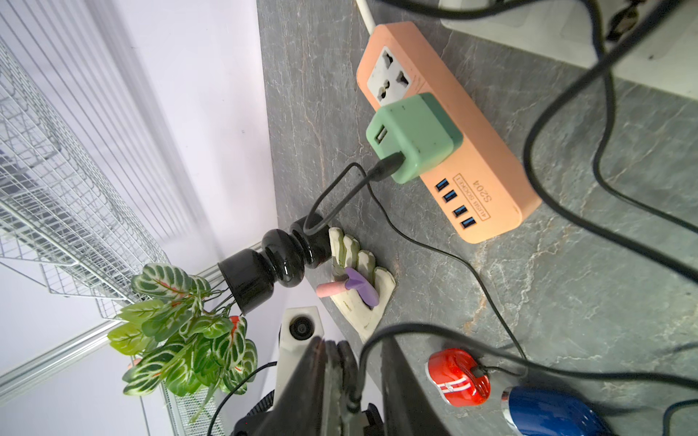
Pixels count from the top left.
Q1. How much lateral travel brings the tool tip in line with the plug at (413,128)? No need to be exact.
A1. right by 0.03 m

Q2. How far should you strafe to line up with the white plastic power strip? No need to be exact.
A2. right by 0.08 m

Q3. wrist camera vertical offset from the gripper axis to the white plastic power strip
No need to be exact.
A3. up by 0.11 m

Q4. Robot, how far up or down in your own frame do you need to shift to line up with the plug at (413,128)? No need to be exact.
A4. up by 0.07 m

Q5. depth from camera for the white plastic power strip
No need to be exact.
A5. 0.10 m

Q6. How far is the plug at (413,128) from where the picture was taken? No need to be exact.
A6. 0.14 m

